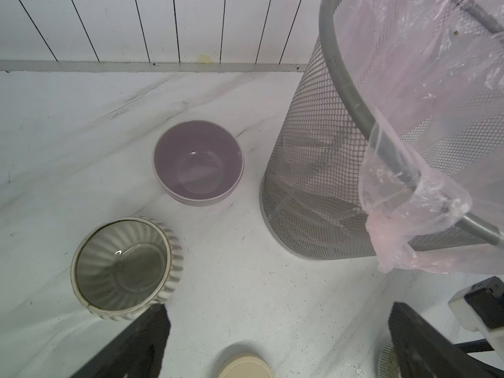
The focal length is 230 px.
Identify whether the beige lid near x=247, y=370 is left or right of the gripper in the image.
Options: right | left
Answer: left
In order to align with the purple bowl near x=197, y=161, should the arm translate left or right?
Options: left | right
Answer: left
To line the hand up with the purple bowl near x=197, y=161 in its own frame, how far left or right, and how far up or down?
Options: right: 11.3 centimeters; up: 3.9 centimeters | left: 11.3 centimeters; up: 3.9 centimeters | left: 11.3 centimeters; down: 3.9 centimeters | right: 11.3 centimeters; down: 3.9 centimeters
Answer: left: 11.3 centimeters; down: 3.9 centimeters
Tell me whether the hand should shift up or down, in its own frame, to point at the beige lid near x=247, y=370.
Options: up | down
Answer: down
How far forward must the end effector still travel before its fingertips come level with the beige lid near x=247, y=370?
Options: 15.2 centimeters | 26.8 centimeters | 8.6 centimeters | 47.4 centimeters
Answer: 8.6 centimeters
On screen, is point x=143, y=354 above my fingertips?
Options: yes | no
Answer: no
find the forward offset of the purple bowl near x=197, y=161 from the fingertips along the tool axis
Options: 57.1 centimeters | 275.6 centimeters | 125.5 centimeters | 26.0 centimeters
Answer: 26.0 centimeters
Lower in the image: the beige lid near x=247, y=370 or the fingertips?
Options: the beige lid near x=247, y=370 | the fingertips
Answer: the beige lid near x=247, y=370
